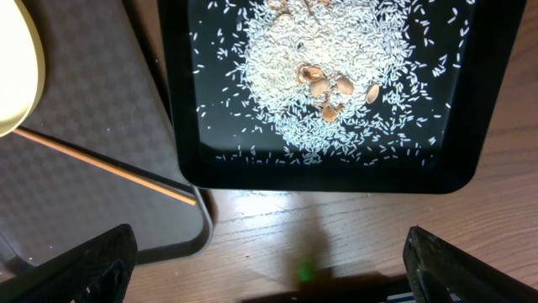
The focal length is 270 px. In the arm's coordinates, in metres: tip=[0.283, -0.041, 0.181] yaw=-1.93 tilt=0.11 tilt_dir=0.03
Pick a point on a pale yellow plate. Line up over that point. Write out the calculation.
Pale yellow plate: pixel (21, 47)
Spot straight below the gripper: (275, 124)
Error right in the image ~ -0.250 m
Error up in the image ~ 0.073 m
Image right, in the arm's axes = (cos(yaw), sin(yaw)) = (cos(-1.93), sin(-1.93)) = (-0.352, -0.936)
Image up, in the arm's axes = (-sin(yaw), cos(yaw)) = (0.936, -0.352)
Move = error right * image right + error up * image up = -0.250 * (-0.352, -0.936) + 0.073 * (0.936, -0.352) = (0.156, 0.208) m
Goal = tip + move = (0.283, -0.041) + (0.156, 0.208) = (0.439, 0.167) m
Distance to move = sqrt(0.156**2 + 0.208**2) = 0.260 m
Lined up before moving (within 0.02 m)? 0.260 >= 0.02, so no
